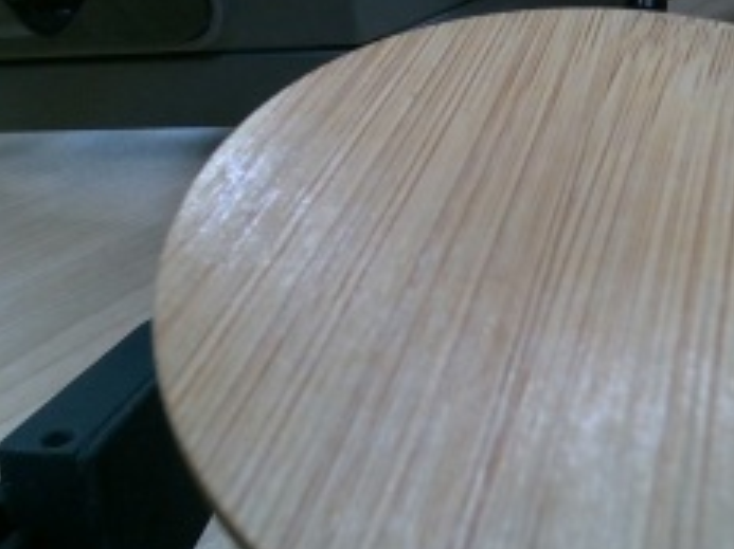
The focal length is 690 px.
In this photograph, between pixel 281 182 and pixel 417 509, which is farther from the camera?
pixel 281 182

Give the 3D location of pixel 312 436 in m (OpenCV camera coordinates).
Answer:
(-0.003, 0.009, 0.040)

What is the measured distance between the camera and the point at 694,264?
4.6cm

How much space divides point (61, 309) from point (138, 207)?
1.51 inches

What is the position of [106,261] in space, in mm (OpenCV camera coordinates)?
(-66, -3, 189)

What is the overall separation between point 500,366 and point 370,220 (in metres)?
0.02

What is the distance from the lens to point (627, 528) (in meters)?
0.03

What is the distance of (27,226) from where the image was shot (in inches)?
8.06

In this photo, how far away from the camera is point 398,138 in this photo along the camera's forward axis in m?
0.06

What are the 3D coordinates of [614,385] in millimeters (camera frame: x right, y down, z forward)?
(15, 7, 40)

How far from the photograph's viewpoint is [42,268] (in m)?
0.19

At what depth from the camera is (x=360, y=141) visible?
0.06 m

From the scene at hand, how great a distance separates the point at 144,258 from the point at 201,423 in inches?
6.01

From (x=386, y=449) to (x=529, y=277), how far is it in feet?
0.05

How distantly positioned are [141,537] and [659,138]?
0.192 feet

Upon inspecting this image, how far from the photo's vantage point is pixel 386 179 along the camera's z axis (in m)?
0.06

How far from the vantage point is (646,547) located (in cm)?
3.3

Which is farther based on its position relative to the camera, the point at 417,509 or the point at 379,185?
the point at 379,185

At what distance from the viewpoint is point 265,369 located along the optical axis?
0.144ft

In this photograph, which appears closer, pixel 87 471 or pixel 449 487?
pixel 449 487
